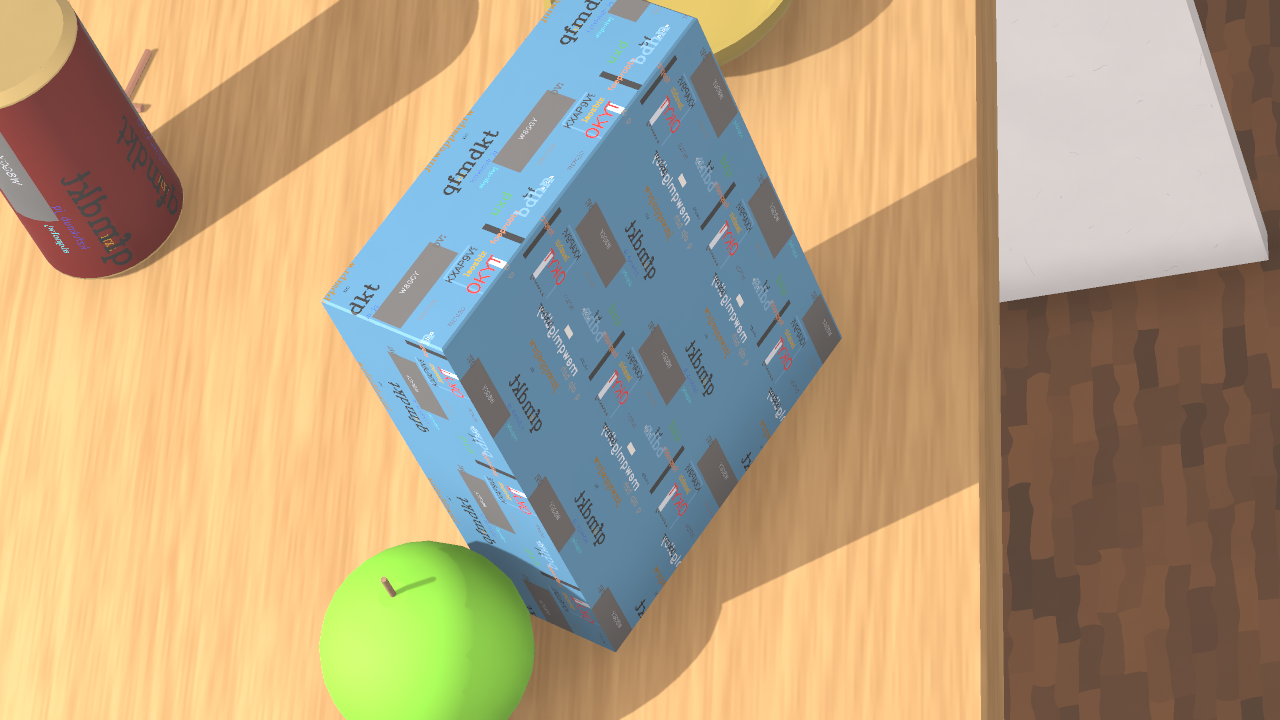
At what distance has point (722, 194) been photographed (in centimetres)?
158.1

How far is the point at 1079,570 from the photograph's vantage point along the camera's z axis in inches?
93.89

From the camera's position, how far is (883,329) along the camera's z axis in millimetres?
1676

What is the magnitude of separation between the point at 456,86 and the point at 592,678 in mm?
319

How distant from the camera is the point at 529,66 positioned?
1543 mm

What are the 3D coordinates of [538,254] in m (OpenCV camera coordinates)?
(-0.035, -0.037, 1.502)

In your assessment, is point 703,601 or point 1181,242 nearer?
point 703,601

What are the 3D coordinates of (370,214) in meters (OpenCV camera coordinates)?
(-0.113, -0.061, 1.797)

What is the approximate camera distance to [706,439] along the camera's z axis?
162.5 cm

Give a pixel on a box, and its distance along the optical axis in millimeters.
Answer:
[589, 311], 1537 millimeters

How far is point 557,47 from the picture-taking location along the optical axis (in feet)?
5.065

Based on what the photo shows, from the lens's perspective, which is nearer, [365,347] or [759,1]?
[365,347]

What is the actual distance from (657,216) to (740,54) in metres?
0.224

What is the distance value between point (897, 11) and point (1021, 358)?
73.5 centimetres

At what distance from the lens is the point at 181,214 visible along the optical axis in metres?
1.831

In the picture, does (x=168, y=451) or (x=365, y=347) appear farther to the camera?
(x=168, y=451)

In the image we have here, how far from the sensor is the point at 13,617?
1725 millimetres

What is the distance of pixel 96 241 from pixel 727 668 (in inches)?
14.34
